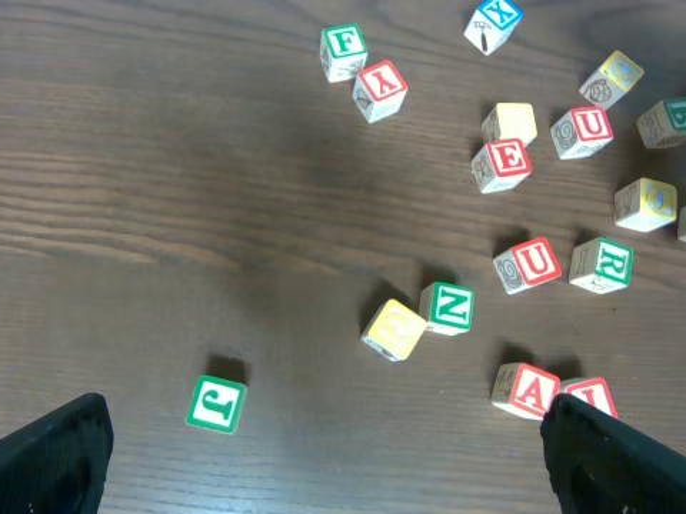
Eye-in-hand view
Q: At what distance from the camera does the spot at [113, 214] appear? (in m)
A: The depth is 0.334m.
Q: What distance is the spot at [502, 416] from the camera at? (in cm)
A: The camera is 33.3cm from the spot at [502, 416].
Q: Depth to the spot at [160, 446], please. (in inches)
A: 11.7in, roughly.
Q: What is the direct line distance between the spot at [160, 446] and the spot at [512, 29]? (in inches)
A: About 16.6in, straight-line.
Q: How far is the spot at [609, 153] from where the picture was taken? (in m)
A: 0.406m or so.
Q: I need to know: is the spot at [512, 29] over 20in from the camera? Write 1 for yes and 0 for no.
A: 0
